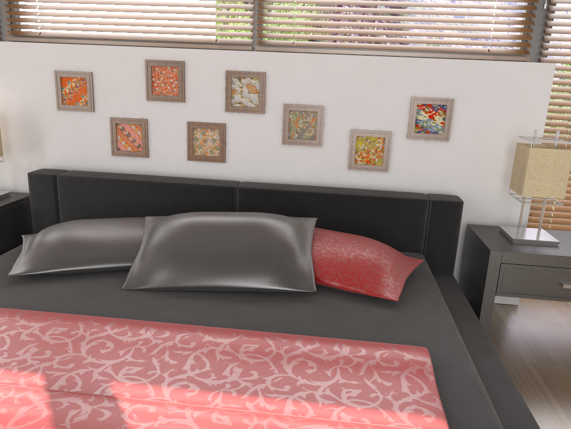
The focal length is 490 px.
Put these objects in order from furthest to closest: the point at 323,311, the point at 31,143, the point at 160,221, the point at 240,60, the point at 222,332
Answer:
the point at 31,143
the point at 240,60
the point at 160,221
the point at 323,311
the point at 222,332

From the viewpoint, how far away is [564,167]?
209 centimetres

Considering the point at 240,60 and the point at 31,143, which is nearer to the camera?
the point at 240,60

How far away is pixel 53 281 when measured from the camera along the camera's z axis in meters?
1.86

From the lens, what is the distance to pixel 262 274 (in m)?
1.80

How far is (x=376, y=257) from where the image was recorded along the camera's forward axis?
6.28ft

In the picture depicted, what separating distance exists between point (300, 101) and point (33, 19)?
161 centimetres

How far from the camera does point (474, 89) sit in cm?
233

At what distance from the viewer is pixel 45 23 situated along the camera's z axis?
111 inches

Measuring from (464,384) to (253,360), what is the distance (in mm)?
571

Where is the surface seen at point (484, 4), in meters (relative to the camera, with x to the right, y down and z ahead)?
(1.01, -1.06, 2.50)

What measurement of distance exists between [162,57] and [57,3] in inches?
33.3

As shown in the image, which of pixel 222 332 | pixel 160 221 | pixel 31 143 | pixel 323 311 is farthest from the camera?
pixel 31 143

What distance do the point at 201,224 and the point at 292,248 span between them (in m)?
0.37

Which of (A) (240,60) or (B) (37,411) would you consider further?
(A) (240,60)

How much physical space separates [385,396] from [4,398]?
887mm

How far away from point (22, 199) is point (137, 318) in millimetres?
1373

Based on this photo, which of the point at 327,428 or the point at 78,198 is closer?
the point at 327,428

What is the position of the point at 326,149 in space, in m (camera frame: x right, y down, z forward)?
(0.21, -0.32, 2.48)

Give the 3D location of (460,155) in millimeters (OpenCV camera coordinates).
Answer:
(855, -290, 2419)

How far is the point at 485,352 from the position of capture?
1.73 metres

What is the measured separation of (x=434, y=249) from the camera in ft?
7.76

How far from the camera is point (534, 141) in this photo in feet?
6.83
